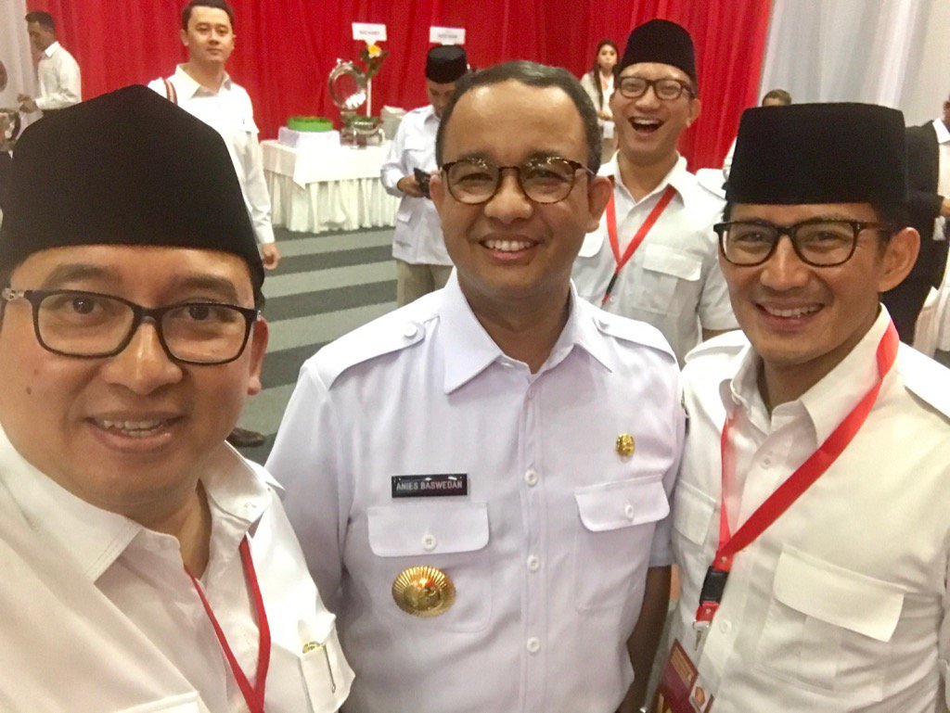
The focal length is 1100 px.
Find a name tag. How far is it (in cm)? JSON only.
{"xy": [430, 485], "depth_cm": 105.7}
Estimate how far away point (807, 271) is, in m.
1.010
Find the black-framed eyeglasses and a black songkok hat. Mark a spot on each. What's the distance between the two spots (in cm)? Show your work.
Black-framed eyeglasses: pixel (802, 236), depth ≈ 102.0 cm
Black songkok hat: pixel (819, 155), depth ≈ 100.9 cm
Offset in the image plane ≈ 7.5 cm
Depth offset = 102.0 - 100.9 = 1.1 cm
Distance = sqrt(offset in the image plane^2 + depth offset^2) = sqrt(7.5^2 + 1.1^2) = 7.6 cm
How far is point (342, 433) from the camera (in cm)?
105.3
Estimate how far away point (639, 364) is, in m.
1.140
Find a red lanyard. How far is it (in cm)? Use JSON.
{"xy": [785, 488], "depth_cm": 103.7}
